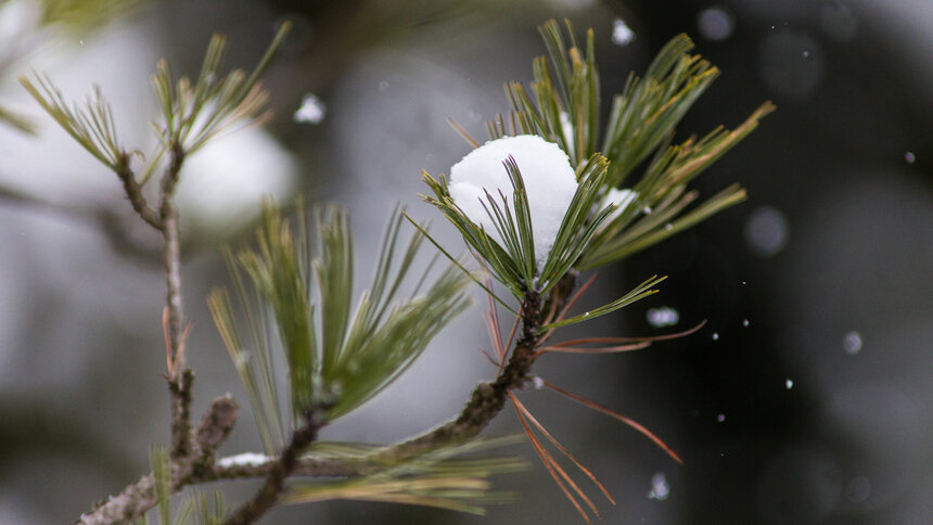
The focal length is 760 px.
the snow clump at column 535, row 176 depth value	24.5 cm
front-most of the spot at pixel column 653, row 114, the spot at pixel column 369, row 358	the spot at pixel column 369, row 358
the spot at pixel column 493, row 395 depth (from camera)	25.3 cm
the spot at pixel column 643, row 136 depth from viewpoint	27.9 cm
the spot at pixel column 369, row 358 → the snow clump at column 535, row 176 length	7.9 cm
